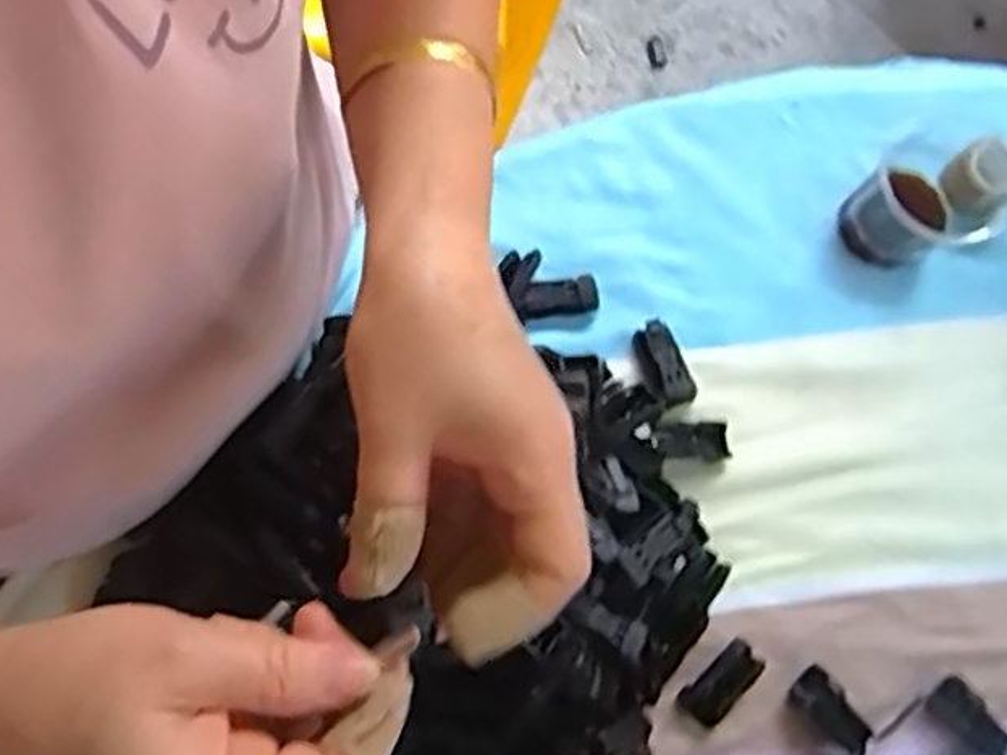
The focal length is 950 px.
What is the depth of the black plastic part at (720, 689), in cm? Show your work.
Endpoints: (750, 646), (683, 714)
Real size ≈ 4.9 cm
Apparent size = √((750 − 683)² + (714 − 646)²) = 95 px
Depth = focal length × real size ÷ apparent size = 950 × 4.9 ÷ 95 = 49.0 cm
